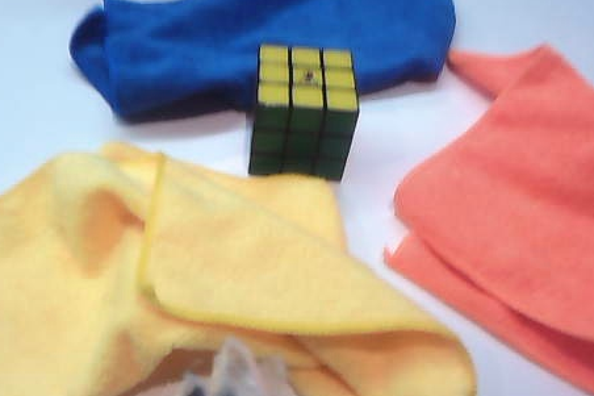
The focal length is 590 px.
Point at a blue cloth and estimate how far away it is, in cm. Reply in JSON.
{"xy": [175, 58], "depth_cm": 38.2}
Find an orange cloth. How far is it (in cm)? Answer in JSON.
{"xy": [540, 219], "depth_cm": 34.4}
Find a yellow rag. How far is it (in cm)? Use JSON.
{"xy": [126, 258], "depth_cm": 27.1}
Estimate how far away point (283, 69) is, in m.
0.340
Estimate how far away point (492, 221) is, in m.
0.330
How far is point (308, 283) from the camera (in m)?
0.256
